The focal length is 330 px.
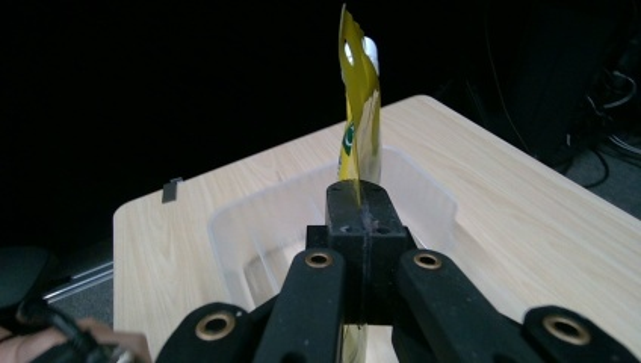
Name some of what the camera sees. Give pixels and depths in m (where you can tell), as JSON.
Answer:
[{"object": "bin", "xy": [257, 227], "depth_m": 0.392}, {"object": "pouch", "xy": [359, 114]}]

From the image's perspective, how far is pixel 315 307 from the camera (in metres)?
0.06

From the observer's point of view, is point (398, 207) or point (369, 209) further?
point (398, 207)

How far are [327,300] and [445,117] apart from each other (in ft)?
1.98

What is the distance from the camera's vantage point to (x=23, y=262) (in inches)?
15.01

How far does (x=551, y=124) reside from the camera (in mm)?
1271

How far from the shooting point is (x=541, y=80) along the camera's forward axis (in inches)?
47.97

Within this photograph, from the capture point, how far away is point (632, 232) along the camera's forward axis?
38.1cm

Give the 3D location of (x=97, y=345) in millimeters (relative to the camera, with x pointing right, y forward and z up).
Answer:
(-127, 186, -93)

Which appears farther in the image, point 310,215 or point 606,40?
point 606,40

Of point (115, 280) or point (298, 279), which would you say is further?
point (115, 280)

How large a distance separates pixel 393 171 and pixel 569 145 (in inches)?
55.45

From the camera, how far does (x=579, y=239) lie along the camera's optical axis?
38.2 cm

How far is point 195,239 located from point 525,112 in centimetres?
136.4

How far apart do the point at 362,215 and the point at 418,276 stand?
0.03m

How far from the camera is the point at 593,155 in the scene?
58.12 inches

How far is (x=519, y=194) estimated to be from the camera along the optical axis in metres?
0.44

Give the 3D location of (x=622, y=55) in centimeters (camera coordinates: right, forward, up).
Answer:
(118.6, 128.0, 50.0)
